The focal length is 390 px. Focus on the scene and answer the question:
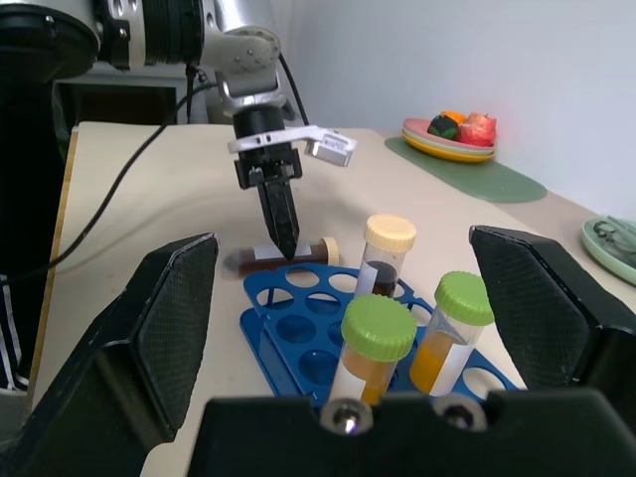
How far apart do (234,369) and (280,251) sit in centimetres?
12.2

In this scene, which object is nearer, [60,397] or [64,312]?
[60,397]

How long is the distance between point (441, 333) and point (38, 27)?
291mm

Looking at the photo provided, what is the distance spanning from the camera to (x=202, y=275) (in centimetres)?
8.8

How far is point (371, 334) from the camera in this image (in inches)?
6.69

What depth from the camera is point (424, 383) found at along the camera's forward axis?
236 millimetres

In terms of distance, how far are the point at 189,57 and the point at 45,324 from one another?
8.93 inches

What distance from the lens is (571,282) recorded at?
0.07 m

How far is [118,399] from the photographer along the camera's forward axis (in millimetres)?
62

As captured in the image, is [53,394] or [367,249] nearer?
[53,394]

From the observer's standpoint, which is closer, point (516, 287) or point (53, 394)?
point (53, 394)

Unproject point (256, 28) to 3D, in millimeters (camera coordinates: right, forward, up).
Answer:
(-44, 283, 153)

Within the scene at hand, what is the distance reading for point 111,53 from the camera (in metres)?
0.27

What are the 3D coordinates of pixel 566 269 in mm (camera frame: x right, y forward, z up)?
(46, 71, -6)

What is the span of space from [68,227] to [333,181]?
35.6 centimetres

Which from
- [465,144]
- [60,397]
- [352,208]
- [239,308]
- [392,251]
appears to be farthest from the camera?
[465,144]

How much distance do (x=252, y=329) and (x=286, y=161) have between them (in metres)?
0.15

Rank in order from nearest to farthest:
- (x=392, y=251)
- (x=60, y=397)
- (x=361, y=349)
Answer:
(x=60, y=397) < (x=361, y=349) < (x=392, y=251)

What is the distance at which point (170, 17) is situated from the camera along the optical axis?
265mm

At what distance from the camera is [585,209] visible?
2.194ft

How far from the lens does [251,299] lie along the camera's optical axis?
28.0cm

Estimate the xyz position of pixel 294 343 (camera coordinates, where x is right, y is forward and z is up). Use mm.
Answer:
(-15, 263, -70)
